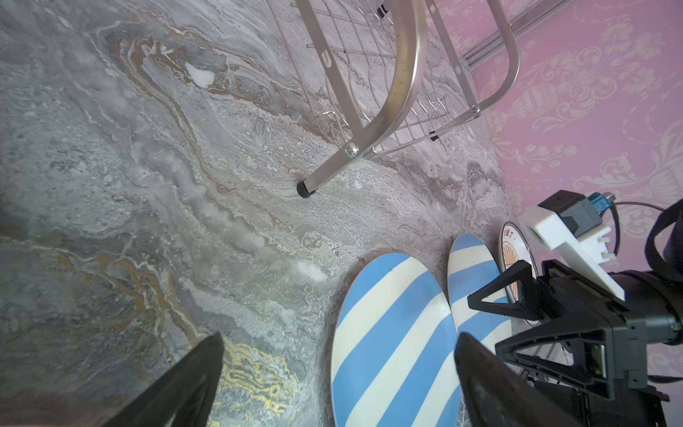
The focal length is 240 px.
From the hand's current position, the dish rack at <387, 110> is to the right.
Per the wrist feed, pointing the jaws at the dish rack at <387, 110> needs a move up.
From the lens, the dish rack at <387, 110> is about 0.14 metres away.
